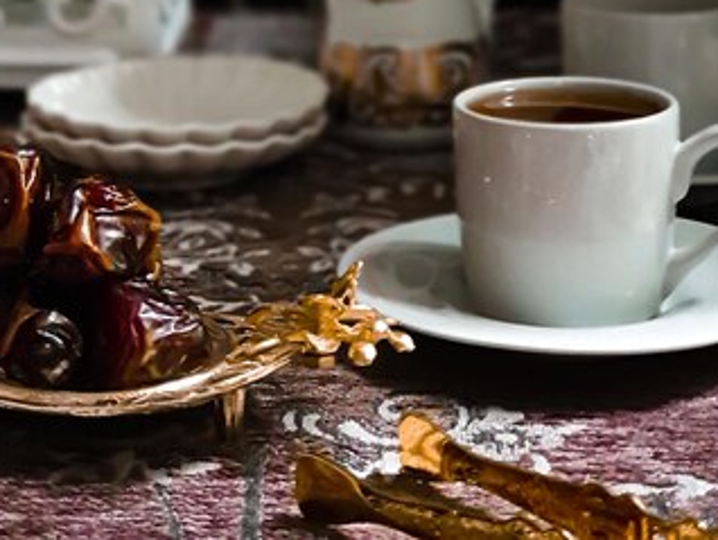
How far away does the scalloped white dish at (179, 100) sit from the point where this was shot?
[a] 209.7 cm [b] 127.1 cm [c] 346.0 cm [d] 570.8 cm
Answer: [b]
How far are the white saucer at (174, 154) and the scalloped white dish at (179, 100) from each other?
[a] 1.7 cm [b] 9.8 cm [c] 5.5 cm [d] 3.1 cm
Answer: [b]
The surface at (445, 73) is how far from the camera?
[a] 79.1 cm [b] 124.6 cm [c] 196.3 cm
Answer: [b]
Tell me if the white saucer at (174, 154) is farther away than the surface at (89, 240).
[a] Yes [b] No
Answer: [a]
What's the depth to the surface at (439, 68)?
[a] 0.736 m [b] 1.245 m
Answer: [b]
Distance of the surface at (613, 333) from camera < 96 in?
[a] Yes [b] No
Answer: [a]
